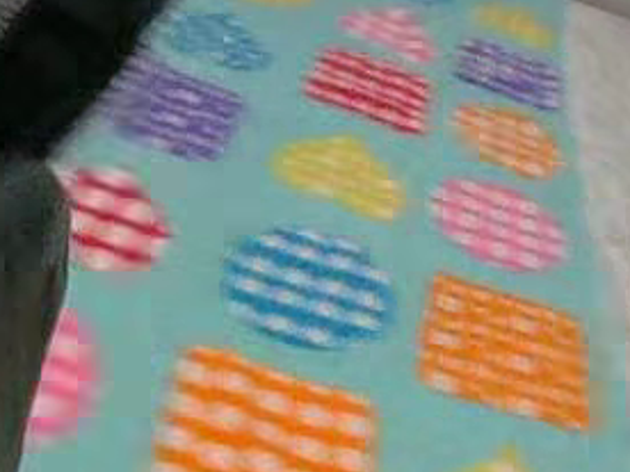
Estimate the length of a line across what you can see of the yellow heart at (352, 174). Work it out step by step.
True span: about 11.6 cm
Edge pixels: (286, 147), (402, 195)
Apparent span = sqrt((402 - 286)^2 + (195 - 147)^2) = 126 px
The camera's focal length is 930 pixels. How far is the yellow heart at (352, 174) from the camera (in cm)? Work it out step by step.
Depth = focal length * true span / apparent span = 930 * 11.6 / 126 = 85.6 cm
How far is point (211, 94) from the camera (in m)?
0.90
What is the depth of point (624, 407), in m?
0.70
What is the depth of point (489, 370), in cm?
68.7
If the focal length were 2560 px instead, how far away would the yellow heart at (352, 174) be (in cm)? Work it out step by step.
Depth = focal length * true span / apparent span = 2560 * 11.6 / 126 = 235.7 cm
